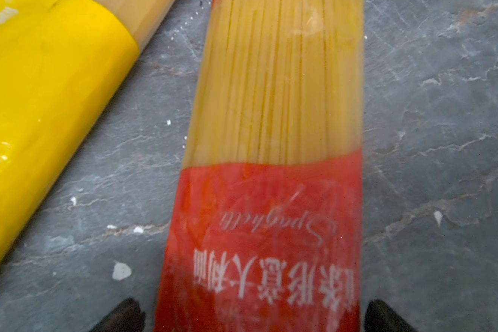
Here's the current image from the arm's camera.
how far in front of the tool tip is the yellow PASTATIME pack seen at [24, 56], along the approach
About 5.0cm along the axis.
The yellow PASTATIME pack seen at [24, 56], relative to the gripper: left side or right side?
Confirmed: left.
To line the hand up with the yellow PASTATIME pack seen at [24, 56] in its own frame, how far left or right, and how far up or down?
It's 9.2cm to the left and 7.9cm up in the gripper's frame.
